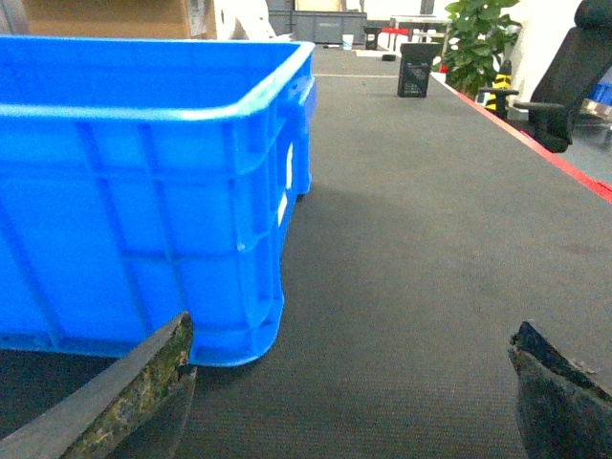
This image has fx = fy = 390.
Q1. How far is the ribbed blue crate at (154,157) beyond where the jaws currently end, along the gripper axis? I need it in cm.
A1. about 9.2 cm

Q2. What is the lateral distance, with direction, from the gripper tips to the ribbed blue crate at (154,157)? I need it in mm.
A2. 82 mm left

